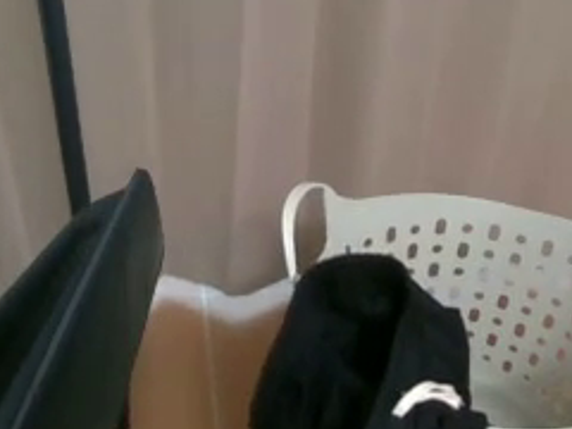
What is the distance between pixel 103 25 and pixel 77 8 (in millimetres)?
43

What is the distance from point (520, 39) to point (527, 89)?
87 millimetres

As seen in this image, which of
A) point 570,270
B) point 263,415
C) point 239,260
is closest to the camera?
point 263,415

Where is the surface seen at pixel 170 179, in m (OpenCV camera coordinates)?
(-0.160, -0.048, 1.130)

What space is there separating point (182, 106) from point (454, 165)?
408 millimetres

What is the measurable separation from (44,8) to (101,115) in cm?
32.1

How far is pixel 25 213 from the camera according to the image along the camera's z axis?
1.15 metres

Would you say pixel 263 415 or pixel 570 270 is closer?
pixel 263 415

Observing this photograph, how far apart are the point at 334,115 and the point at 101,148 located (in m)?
0.31

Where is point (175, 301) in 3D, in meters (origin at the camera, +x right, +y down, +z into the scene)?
(-0.170, 0.137, 1.239)

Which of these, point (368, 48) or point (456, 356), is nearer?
point (456, 356)

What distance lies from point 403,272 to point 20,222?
0.67m

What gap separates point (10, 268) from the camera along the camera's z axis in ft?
3.87

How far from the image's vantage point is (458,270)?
39.10 inches

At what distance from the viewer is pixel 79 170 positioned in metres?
0.81

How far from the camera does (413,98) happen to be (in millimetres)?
1060

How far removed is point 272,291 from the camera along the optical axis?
1.26m

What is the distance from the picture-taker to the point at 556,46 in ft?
3.48

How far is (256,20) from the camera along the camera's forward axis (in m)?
0.97

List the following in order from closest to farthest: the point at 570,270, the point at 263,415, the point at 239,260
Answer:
the point at 263,415, the point at 570,270, the point at 239,260

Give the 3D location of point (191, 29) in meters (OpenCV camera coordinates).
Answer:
(-0.114, -0.230, 0.992)

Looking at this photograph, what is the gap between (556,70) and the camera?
1.09 meters

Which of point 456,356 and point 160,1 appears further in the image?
point 160,1
